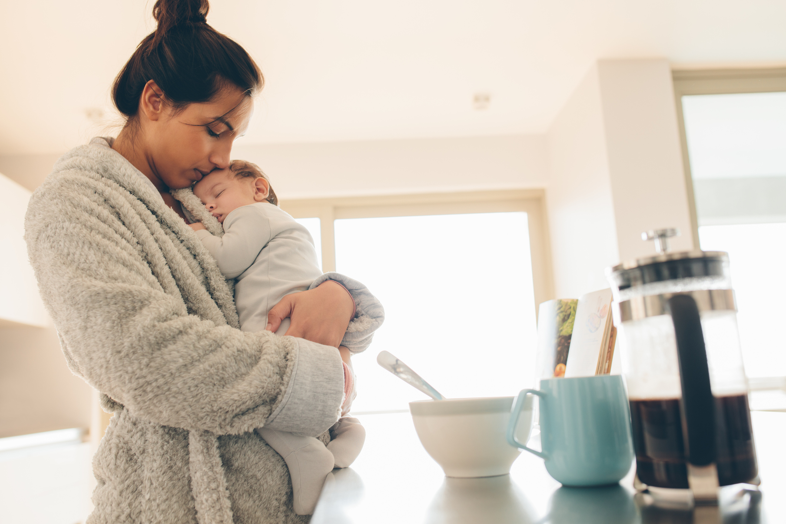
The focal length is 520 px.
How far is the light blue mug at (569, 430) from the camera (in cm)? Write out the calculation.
Endpoints: (506, 431), (631, 430)
True span ≈ 11.4 cm
Span in pixels = √((631 - 506)² + (431 - 430)²) = 125 px
Depth = focal length · true span / span in pixels = 520 · 11.4 / 125 = 47.4 cm
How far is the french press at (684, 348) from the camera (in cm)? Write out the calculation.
Endpoints: (665, 229), (701, 501)
True span ≈ 21.9 cm
Span in pixels = √((701 - 665)² + (501 - 229)²) = 274 px
Depth = focal length · true span / span in pixels = 520 · 21.9 / 274 = 41.6 cm
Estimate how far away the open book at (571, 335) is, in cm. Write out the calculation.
Endpoints: (587, 293), (587, 376)
True span ≈ 14.9 cm
Span in pixels = 376 - 293 = 83 px
Depth = focal length · true span / span in pixels = 520 · 14.9 / 83 = 93.3 cm
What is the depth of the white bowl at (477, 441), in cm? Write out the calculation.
Endpoints: (413, 424), (532, 418)
True span ≈ 12.7 cm
Span in pixels = √((532 - 413)² + (424 - 418)²) = 119 px
Depth = focal length · true span / span in pixels = 520 · 12.7 / 119 = 55.5 cm
